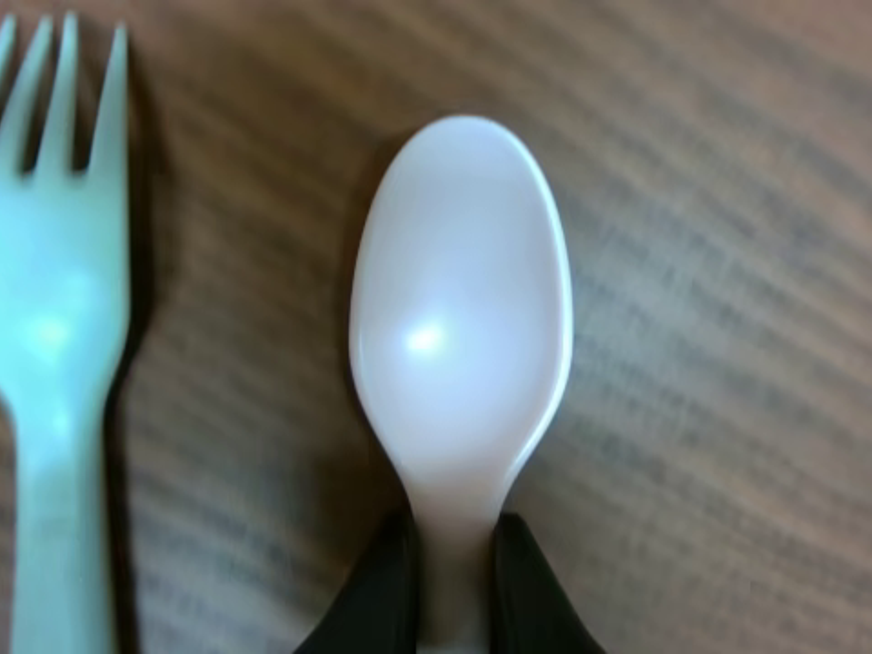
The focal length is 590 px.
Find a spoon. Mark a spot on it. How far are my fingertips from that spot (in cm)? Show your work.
Where the fingertips would meet: at (455, 538), depth ~ 9.5 cm
Spoon: at (462, 297), depth ~ 8.3 cm
Forward = object depth - fingertip depth = 8.3 - 9.5 = -1.2 cm
Right of the fingertips ~ 0.1 cm
Down from the fingertips ~ -3.8 cm
Total distance = sqrt(forward**2 + right**2 + down**2) = sqrt((-1.2)**2 + 0.1**2 + (-3.8)**2) = 4.0 cm
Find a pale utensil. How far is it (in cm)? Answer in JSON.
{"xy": [29, 238], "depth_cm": 7.6}
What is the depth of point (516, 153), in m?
0.090
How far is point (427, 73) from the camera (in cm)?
9.0
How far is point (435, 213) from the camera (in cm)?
8.2
